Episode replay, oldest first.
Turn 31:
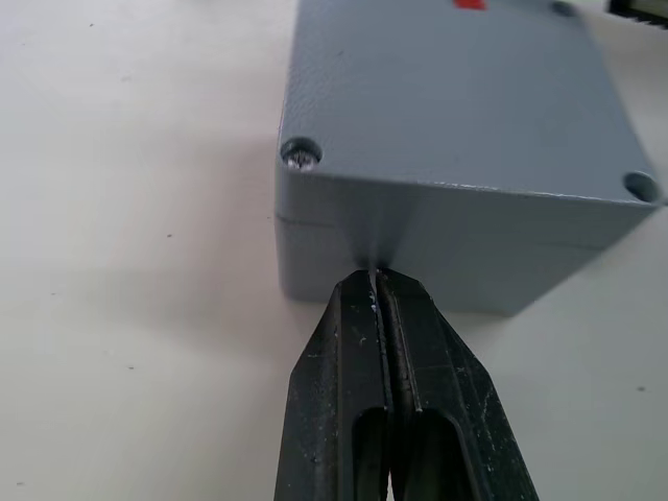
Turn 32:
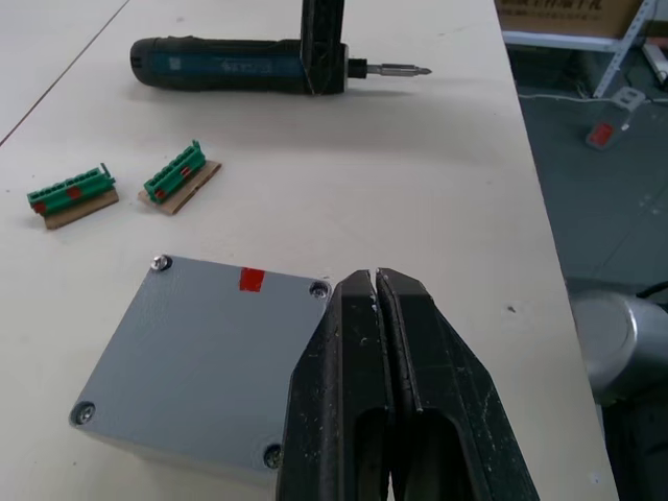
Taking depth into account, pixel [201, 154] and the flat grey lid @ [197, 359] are 16.9 cm apart.
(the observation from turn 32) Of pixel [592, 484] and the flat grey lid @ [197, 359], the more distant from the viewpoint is pixel [592, 484].
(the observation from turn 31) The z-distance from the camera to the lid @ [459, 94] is 8.4 cm.
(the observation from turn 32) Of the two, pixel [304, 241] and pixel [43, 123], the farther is pixel [43, 123].
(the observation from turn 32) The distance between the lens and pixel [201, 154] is 27.2 cm.
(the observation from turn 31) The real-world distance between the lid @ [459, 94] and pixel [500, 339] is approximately 7.2 cm.
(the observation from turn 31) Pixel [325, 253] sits 9.0 cm from the camera.
